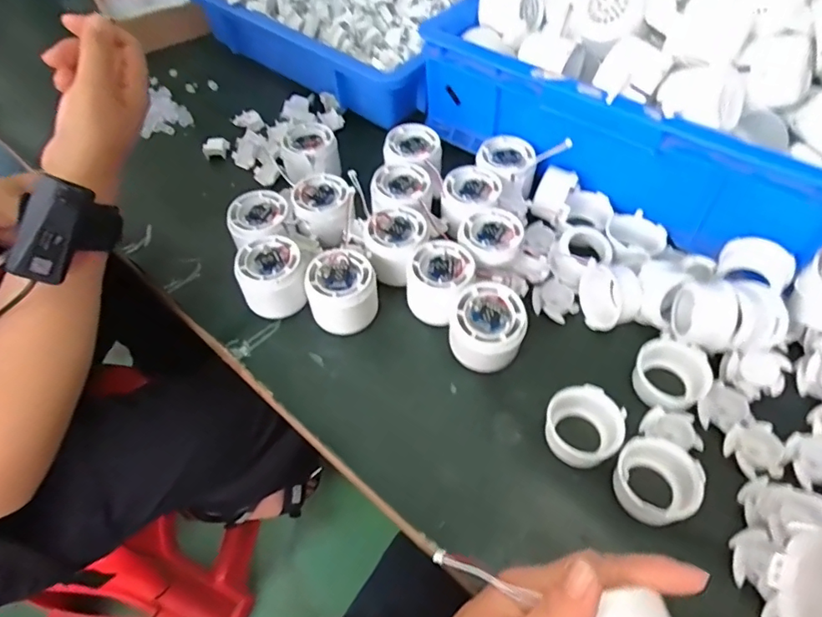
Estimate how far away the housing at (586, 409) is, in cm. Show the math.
Edges: (585, 384), (585, 469)
Actual span ~ 6.3 cm
Span in the image = 469 - 384 = 85 px
Focal length ~ 520 px
Distance from the camera = focal length * actual span / span in the image = 520 * 6.3 / 85 = 38.5 cm
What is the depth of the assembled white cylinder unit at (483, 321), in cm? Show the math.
Edges: (488, 281), (488, 373)
Actual span ~ 7.4 cm
Span in the image = 373 - 281 = 92 px
Distance from the camera = focal length * actual span / span in the image = 520 * 7.4 / 92 = 41.8 cm
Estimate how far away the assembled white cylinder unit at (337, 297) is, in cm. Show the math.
Edges: (341, 247), (341, 336)
Actual span ~ 7.7 cm
Span in the image = 336 - 247 = 89 px
Distance from the camera = focal length * actual span / span in the image = 520 * 7.7 / 89 = 45.0 cm
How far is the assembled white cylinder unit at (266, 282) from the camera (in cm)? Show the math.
Edges: (270, 235), (270, 319)
Actual span ~ 7.5 cm
Span in the image = 319 - 235 = 84 px
Distance from the camera = focal length * actual span / span in the image = 520 * 7.5 / 84 = 46.4 cm
